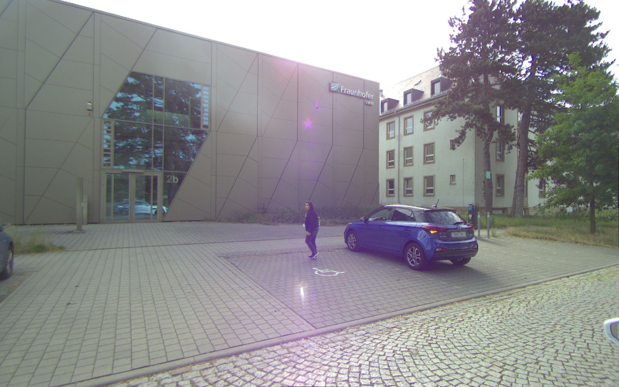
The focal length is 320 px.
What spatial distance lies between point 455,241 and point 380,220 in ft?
6.62

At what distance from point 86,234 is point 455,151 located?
30.7m

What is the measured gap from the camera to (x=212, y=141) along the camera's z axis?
17956 millimetres

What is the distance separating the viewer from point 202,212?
17.7 meters

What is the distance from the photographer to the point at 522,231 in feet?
47.5

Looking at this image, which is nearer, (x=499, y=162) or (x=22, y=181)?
(x=22, y=181)

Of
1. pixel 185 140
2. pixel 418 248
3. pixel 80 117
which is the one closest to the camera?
pixel 418 248

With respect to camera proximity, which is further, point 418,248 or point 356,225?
point 356,225

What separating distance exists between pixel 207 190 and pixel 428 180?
31101 millimetres

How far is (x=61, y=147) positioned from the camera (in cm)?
1457

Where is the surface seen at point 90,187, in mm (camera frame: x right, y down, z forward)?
(-10526, -372, 15084)

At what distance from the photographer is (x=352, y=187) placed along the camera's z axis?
75.4 ft

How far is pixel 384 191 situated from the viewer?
4038cm

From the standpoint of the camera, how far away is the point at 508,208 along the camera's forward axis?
2732 cm

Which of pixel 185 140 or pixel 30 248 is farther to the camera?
pixel 185 140

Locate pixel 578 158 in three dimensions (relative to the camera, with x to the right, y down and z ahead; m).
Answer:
(11.32, -1.53, 13.48)

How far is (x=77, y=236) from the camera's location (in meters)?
10.6

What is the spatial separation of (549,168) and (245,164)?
15.8 metres

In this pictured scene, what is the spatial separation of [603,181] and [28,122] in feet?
82.0

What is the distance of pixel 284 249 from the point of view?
30.3ft

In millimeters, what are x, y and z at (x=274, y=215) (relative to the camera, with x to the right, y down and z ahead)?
(-2062, 1043, 17694)

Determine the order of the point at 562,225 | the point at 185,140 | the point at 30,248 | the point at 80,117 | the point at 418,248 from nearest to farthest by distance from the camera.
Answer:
the point at 418,248
the point at 30,248
the point at 80,117
the point at 562,225
the point at 185,140

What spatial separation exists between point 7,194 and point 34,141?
2462 millimetres
